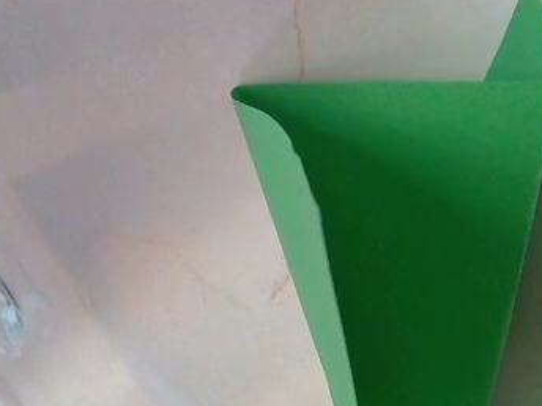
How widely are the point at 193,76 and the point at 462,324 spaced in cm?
8.5

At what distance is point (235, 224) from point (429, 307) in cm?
7.3

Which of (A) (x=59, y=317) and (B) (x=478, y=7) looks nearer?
(B) (x=478, y=7)

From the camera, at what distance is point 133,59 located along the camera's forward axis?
0.166 meters

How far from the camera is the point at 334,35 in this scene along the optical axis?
0.108m

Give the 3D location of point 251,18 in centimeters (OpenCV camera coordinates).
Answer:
(-0.3, -3.5, 12.3)

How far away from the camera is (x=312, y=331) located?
157 mm

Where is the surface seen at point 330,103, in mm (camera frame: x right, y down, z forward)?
(10, -16, 105)

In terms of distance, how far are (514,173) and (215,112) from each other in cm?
8.0

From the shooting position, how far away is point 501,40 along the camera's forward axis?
84 millimetres

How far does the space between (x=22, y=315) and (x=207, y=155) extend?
0.334m

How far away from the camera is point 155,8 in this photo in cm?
14.8

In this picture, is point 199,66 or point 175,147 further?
point 175,147

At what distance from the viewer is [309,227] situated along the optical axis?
0.454ft

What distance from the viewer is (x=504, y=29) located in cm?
8.3

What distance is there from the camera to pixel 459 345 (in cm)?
10.1

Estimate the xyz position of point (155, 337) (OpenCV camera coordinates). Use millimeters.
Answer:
(-46, 55, 254)

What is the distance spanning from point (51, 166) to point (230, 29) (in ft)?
0.480

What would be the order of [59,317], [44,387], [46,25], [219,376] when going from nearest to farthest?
[46,25]
[219,376]
[59,317]
[44,387]

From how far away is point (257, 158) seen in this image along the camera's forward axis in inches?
5.56

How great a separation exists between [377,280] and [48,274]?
273 mm

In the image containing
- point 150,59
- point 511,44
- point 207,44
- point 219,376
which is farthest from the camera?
point 219,376

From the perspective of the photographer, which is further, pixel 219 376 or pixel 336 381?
pixel 219 376
